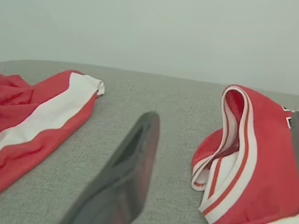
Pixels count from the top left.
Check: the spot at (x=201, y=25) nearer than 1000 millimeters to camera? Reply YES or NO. YES.
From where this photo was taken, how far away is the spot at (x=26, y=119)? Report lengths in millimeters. I'd estimate 358 millimeters.
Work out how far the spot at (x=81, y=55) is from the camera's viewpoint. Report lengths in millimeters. Maybe 736 millimeters.
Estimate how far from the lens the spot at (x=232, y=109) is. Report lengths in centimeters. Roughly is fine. Estimated at 28 centimeters.
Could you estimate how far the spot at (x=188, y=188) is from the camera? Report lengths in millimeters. Around 285 millimeters.
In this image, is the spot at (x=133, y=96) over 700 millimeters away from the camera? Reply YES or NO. NO.
